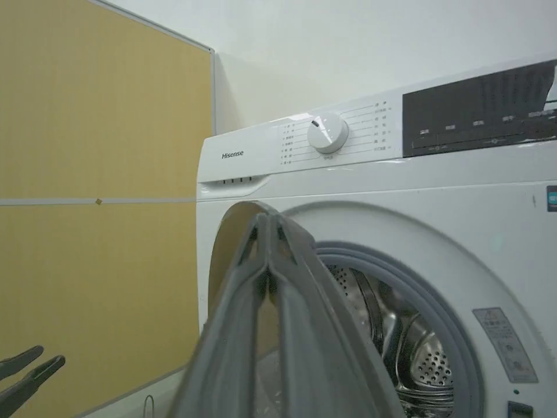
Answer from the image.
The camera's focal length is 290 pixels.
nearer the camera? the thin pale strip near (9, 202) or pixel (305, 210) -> pixel (305, 210)
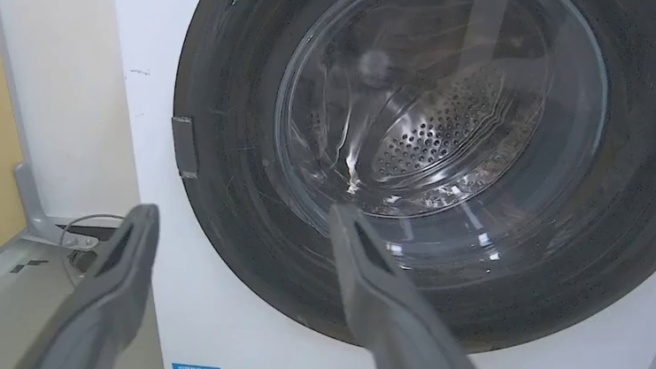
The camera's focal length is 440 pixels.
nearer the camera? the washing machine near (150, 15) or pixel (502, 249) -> the washing machine near (150, 15)
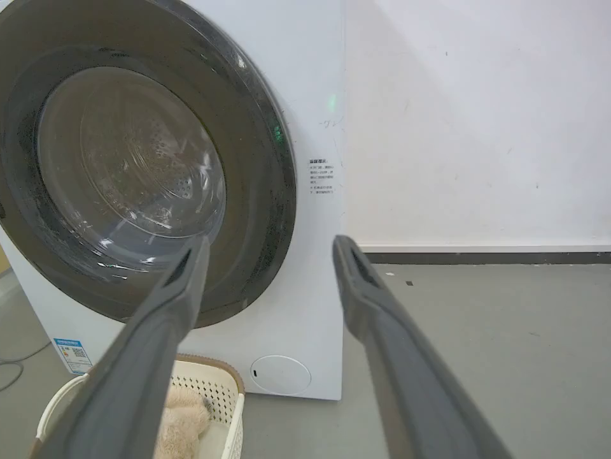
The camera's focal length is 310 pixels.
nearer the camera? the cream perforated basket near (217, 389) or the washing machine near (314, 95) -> the washing machine
